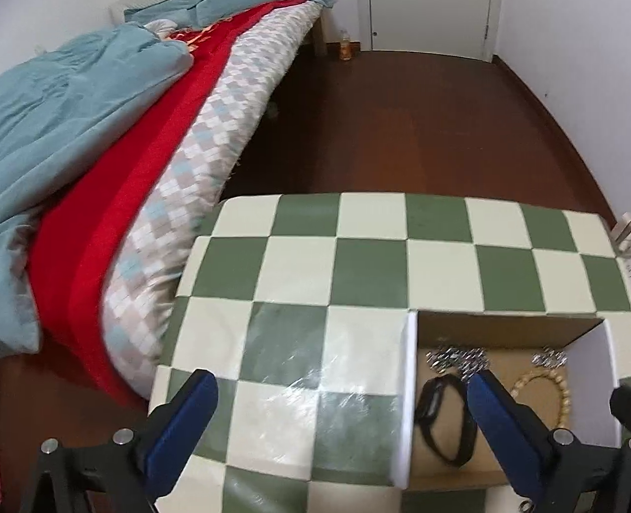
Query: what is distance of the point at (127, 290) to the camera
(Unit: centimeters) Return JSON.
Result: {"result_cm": 30.9}
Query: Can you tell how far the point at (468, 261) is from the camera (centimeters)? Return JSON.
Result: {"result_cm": 28.5}
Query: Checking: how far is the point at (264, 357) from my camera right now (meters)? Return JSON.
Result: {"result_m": 0.261}
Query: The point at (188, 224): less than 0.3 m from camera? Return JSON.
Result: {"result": false}
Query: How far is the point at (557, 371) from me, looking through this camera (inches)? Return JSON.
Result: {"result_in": 8.0}
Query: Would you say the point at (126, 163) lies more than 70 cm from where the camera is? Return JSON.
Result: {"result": false}
